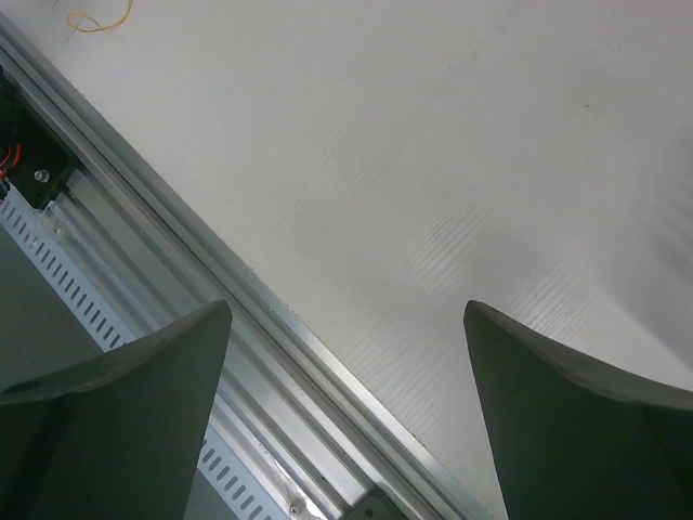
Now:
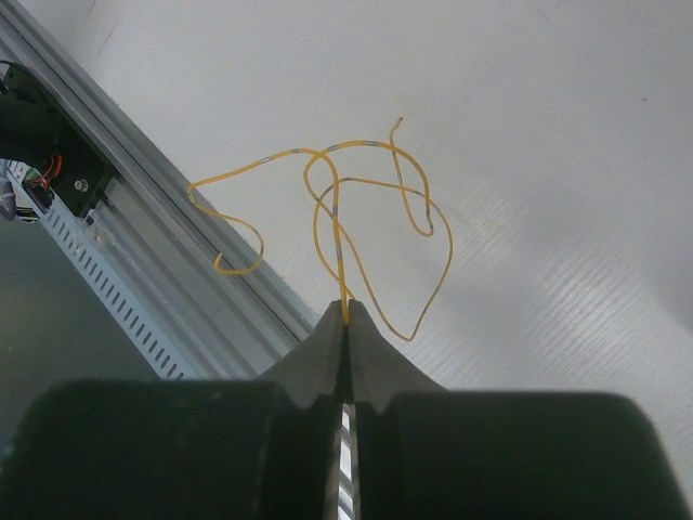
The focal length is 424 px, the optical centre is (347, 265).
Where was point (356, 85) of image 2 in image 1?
[328, 87]
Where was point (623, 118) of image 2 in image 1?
[566, 127]
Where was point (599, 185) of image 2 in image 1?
[546, 186]
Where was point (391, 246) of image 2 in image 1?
[358, 240]
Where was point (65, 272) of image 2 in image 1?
[19, 266]
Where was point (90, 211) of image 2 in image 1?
[50, 203]
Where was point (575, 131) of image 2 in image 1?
[526, 137]
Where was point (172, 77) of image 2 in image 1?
[144, 72]
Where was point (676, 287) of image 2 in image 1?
[611, 277]
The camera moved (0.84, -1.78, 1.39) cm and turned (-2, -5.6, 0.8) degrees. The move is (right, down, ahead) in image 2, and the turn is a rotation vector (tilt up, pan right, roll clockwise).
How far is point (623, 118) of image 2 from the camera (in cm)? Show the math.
Same point in image 1: (566, 127)
Lens distortion: small
Corrected for the turn = (566, 127) rotated by (2, 5.6, -0.8) degrees = (623, 98)
Disparity in y = 98 - 118 = -20 px
Pixels from centre = 98 - 265 = -167 px
Depth = (focal length * move down - pixels from centre * move ahead) / disparity = (424 * (-1.78) - (-167) * 1.39) / (-20) = (-754.72 - (-232.13)) / (-20) = -522.59 / (-20) = 26.1 cm
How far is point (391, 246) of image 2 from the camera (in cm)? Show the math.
Same point in image 1: (358, 240)
Lens distortion: small
Corrected for the turn = (358, 240) rotated by (2, 5.6, -0.8) degrees = (399, 224)
Disparity in y = 224 - 246 = -22 px
Pixels from centre = 224 - 265 = -41 px
Depth = (focal length * move down - pixels from centre * move ahead) / disparity = (424 * (-1.78) - (-41) * 1.39) / (-22) = (-754.72 - (-56.99)) / (-22) = -697.73 / (-22) = 31.7 cm
